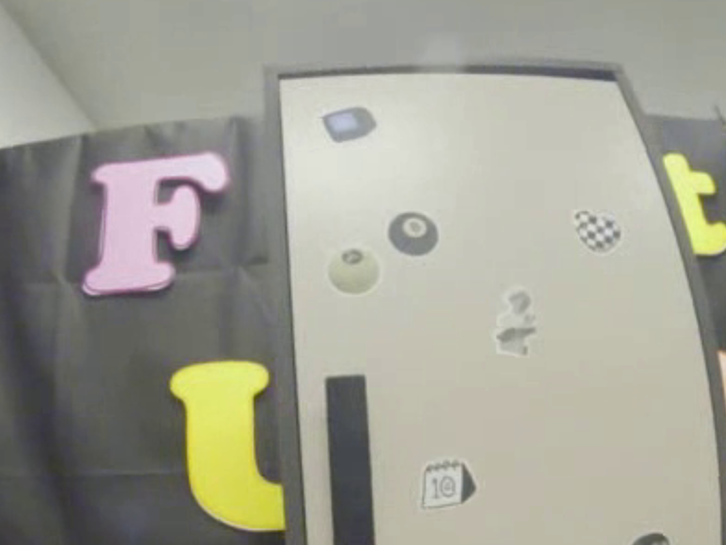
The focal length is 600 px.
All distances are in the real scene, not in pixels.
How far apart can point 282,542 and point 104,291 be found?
0.618 meters

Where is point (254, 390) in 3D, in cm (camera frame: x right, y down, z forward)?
(-18.2, 22.4, 96.7)

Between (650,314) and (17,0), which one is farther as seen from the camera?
(17,0)

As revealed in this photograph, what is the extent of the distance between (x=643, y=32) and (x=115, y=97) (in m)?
2.733

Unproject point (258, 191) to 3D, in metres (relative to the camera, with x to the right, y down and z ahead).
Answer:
(-0.213, -0.193, 1.207)

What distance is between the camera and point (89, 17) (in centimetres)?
237.4

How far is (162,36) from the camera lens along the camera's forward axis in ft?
8.387

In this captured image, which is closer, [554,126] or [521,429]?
[521,429]

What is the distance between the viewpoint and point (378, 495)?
452mm

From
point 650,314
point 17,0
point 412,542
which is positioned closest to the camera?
point 412,542

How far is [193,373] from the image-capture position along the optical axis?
97.8cm

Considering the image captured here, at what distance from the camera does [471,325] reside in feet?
1.678

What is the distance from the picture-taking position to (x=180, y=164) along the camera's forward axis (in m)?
1.225

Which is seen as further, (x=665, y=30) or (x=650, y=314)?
(x=665, y=30)

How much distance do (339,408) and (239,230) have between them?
75.9 centimetres

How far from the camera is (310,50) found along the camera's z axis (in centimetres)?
273.1

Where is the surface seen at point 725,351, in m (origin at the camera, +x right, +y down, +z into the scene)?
(0.770, 0.157, 1.077)

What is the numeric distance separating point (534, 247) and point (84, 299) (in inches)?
33.82

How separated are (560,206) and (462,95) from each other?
0.181m

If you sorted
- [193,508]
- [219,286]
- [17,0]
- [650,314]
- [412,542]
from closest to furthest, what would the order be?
[412,542]
[650,314]
[193,508]
[219,286]
[17,0]

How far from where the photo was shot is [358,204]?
0.561 metres

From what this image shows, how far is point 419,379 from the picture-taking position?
492 mm

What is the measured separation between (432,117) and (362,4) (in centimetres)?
225.9
